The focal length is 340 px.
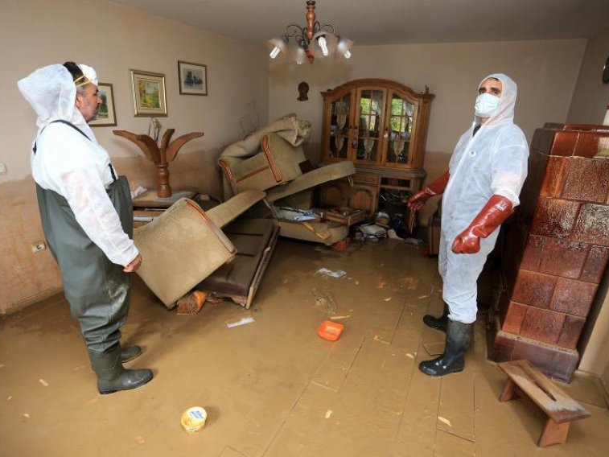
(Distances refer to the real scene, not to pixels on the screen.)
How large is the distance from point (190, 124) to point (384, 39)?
2376 millimetres

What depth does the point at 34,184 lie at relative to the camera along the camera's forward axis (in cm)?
246

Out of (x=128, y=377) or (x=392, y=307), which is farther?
(x=392, y=307)

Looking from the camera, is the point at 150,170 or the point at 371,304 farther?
the point at 150,170

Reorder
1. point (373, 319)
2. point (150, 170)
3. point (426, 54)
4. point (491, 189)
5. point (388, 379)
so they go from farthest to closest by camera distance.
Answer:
point (426, 54) → point (150, 170) → point (373, 319) → point (388, 379) → point (491, 189)

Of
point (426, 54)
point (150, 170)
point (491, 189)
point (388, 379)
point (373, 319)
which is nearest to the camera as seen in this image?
point (491, 189)

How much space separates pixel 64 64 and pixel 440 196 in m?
3.79

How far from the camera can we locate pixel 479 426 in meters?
1.68

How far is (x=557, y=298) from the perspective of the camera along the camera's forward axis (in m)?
1.85

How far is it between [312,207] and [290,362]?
7.69ft

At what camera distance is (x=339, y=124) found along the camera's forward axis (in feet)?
13.9

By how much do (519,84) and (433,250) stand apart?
2095 millimetres

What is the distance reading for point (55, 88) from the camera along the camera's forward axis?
4.51 feet

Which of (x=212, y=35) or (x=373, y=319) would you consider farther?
(x=212, y=35)

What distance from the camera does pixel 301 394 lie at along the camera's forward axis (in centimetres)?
183

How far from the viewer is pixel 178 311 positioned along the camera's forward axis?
8.24 feet

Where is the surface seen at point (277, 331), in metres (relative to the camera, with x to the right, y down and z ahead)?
(-0.18, 0.70, 2.35)

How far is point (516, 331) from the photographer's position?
6.53 ft

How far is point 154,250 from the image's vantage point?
226 centimetres

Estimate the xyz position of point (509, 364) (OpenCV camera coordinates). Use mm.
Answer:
(1099, 726, 1850)

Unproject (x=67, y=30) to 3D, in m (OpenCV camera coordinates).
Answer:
(-1.70, -1.43, 2.46)

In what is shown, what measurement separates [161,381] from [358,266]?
2.03 meters

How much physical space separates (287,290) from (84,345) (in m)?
1.46
